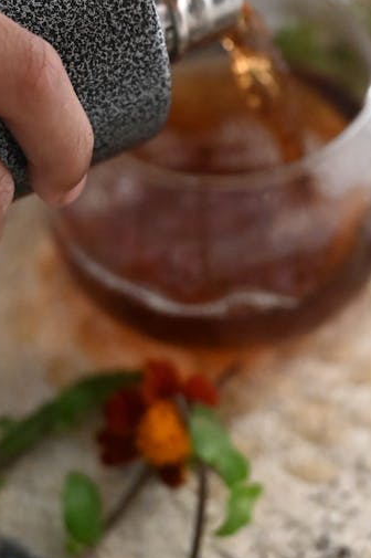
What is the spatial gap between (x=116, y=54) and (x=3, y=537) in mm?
192

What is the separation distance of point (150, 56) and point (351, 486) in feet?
0.64

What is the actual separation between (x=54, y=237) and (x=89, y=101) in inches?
6.1

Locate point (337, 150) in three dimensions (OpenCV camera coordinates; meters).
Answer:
(0.05, -0.04, 0.45)

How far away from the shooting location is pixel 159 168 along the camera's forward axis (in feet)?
1.48

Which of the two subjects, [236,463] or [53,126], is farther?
[236,463]

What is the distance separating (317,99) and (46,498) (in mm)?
183

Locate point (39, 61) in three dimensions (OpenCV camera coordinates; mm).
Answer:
(-35, -52, 312)

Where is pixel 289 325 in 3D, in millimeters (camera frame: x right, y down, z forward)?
(39, 17, 487)

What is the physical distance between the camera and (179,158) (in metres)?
0.50

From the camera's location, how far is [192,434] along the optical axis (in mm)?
428

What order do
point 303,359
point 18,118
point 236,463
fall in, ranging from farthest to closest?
1. point 303,359
2. point 236,463
3. point 18,118

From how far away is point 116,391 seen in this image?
1.60ft

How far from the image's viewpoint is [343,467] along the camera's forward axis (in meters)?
0.48

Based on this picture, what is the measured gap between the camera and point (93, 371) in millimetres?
512

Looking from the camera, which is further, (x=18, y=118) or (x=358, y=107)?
(x=358, y=107)

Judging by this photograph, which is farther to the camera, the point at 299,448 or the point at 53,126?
the point at 299,448

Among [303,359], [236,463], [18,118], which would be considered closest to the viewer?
[18,118]

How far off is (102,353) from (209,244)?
8cm

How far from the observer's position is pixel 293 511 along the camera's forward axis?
0.47 metres

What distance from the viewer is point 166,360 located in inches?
19.5

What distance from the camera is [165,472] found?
0.46m

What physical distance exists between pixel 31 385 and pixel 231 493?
0.34ft
